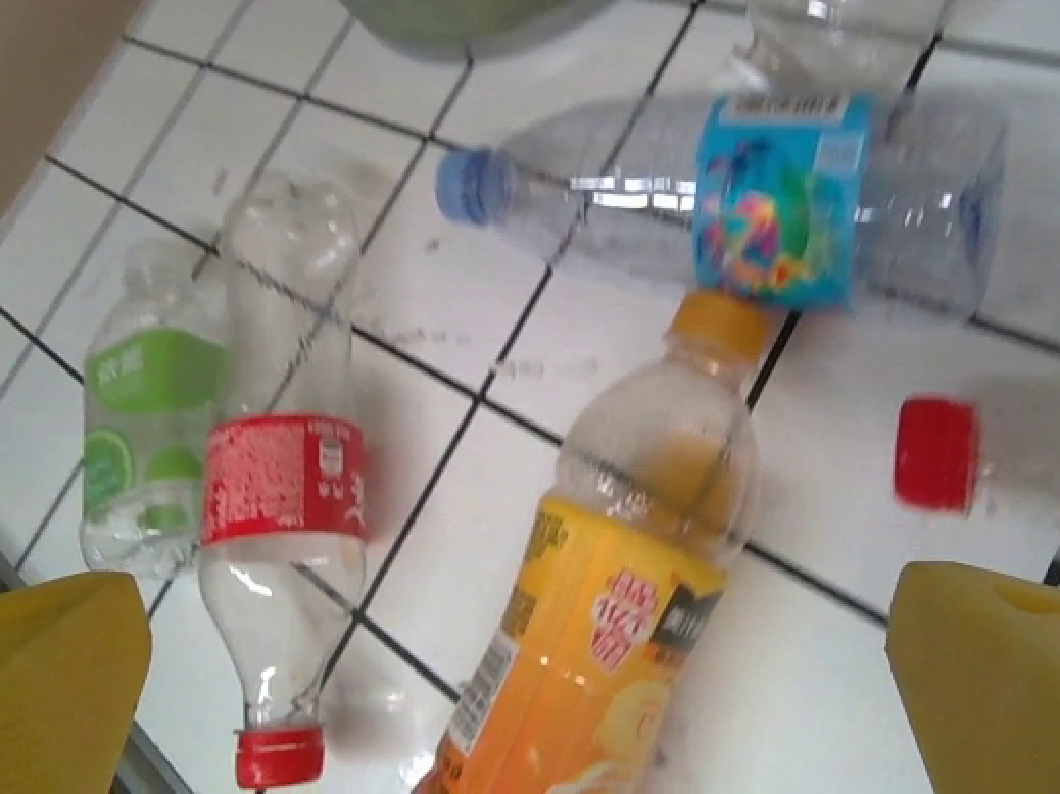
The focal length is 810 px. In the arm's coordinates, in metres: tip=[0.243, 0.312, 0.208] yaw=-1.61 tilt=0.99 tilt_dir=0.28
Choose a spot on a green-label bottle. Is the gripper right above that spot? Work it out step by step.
Green-label bottle: pixel (141, 429)
Spot straight below the gripper: (787, 665)
Gap right in the picture ≈ -0.238 m
Gap up in the picture ≈ 0.096 m
Picture right, in the arm's axes = (cos(yaw), sin(yaw)) = (cos(-1.61), sin(-1.61)) = (-0.039, -0.999)
Picture up, in the arm's axes = (-sin(yaw), cos(yaw)) = (0.999, -0.039)
Move = gap right × picture right + gap up × picture up = -0.238 × (-0.039, -0.999) + 0.096 × (0.999, -0.039) = (0.105, 0.234) m
Goal = tip + move = (0.243, 0.312) + (0.105, 0.234) = (0.348, 0.546) m
Length of the move = √(0.105² + 0.234²) = 0.256 m
Lined up (within 0.02 m)? 0.256 ≥ 0.02, so no
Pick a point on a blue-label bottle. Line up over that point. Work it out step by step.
Blue-label bottle: pixel (764, 205)
Spot straight below the gripper: (787, 665)
Gap right in the picture ≈ 0.024 m, ignoring height (the point only appears left of the landing spot because of the viewpoint)
Gap up in the picture ≈ 0.123 m
Picture right, in the arm's axes = (cos(yaw), sin(yaw)) = (cos(-1.61), sin(-1.61)) = (-0.039, -0.999)
Picture up, in the arm's axes = (-sin(yaw), cos(yaw)) = (0.999, -0.039)
Move = gap right × picture right + gap up × picture up = 0.024 × (-0.039, -0.999) + 0.123 × (0.999, -0.039) = (0.122, -0.029) m
Goal = tip + move = (0.243, 0.312) + (0.122, -0.029) = (0.365, 0.283) m
Length of the move = √(0.122² + (-0.029)²) = 0.125 m
Lined up before moving (within 0.02 m)? 0.125 ≥ 0.02, so no
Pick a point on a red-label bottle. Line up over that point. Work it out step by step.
Red-label bottle: pixel (278, 511)
Spot straight below the gripper: (787, 665)
Gap right in the picture ≈ -0.158 m
Gap up in the picture ≈ 0.054 m
Picture right, in the arm's axes = (cos(yaw), sin(yaw)) = (cos(-1.61), sin(-1.61)) = (-0.039, -0.999)
Picture up, in the arm's axes = (-sin(yaw), cos(yaw)) = (0.999, -0.039)
Move = gap right × picture right + gap up × picture up = -0.158 × (-0.039, -0.999) + 0.054 × (0.999, -0.039) = (0.060, 0.156) m
Goal = tip + move = (0.243, 0.312) + (0.060, 0.156) = (0.303, 0.468) m
Length of the move = √(0.060² + 0.156²) = 0.167 m
Lined up before moving (within 0.02 m)? 0.167 ≥ 0.02, so no
